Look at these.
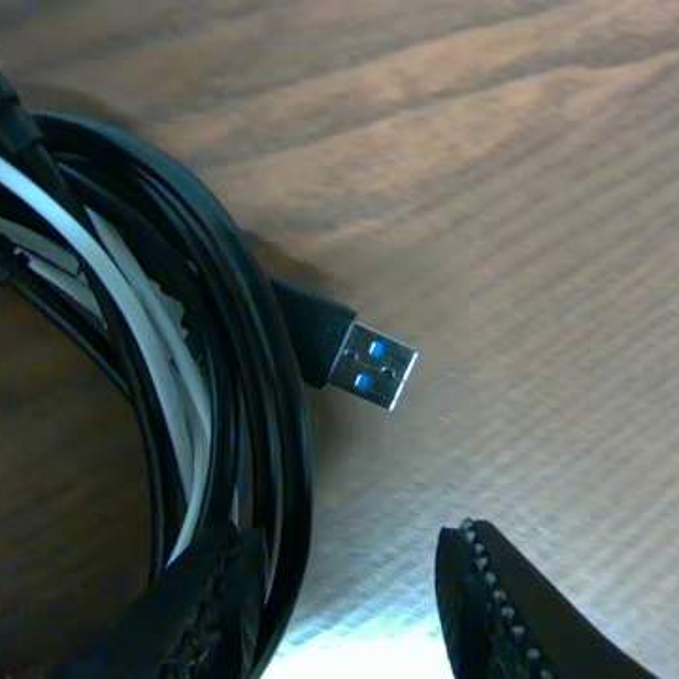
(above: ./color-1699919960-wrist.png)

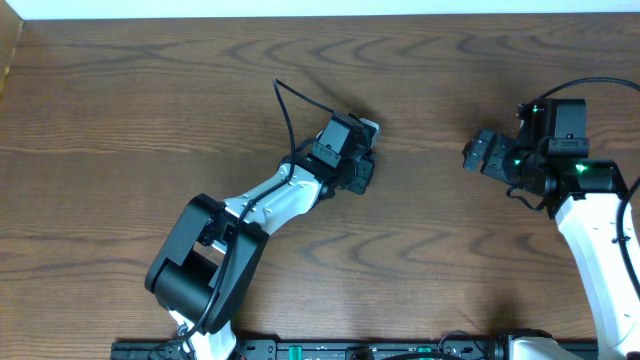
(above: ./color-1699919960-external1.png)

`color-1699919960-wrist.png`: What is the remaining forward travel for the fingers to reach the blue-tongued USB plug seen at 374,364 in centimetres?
3.6 centimetres.
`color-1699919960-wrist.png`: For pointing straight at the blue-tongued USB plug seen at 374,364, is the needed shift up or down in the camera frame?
Shift up.
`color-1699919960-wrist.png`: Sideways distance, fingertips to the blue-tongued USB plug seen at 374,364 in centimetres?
0.5 centimetres to the right.
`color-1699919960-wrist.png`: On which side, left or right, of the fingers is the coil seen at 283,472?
Looks like left.
